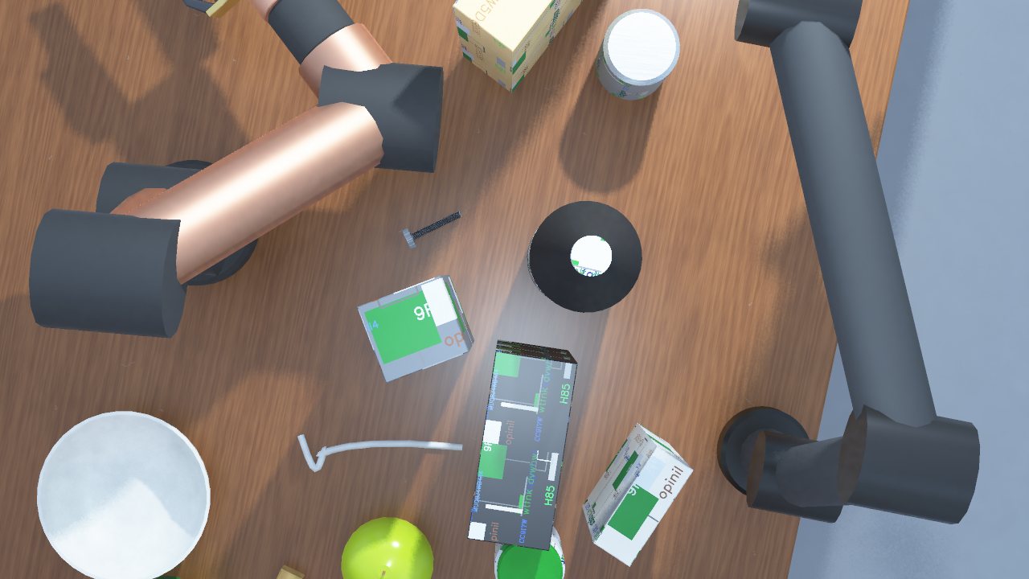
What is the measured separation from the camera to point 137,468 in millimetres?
1450

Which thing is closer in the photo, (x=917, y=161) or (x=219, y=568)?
(x=219, y=568)

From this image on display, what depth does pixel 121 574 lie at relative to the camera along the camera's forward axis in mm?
1419

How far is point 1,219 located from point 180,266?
1.260ft

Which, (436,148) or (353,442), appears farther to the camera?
(353,442)

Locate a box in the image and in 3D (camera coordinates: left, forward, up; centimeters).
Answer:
(634, 494), at (-9.7, 125.8, -16.6)

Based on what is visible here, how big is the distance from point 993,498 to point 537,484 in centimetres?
111.0

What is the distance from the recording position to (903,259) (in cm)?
214.0

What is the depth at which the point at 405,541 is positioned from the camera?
1390 millimetres

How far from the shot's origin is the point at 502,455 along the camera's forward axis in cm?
124.8

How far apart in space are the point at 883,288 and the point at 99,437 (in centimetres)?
79.2

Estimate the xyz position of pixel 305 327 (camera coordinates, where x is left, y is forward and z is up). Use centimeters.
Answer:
(19.6, 145.3, -3.6)

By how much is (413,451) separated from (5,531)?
390 millimetres

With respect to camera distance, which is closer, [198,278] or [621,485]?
[621,485]

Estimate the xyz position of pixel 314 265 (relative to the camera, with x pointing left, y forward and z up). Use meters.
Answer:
(0.187, 1.453, 0.022)

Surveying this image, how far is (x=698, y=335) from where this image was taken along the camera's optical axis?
1.454 m

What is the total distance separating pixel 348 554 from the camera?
1396 mm

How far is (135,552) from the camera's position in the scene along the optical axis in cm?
144.1
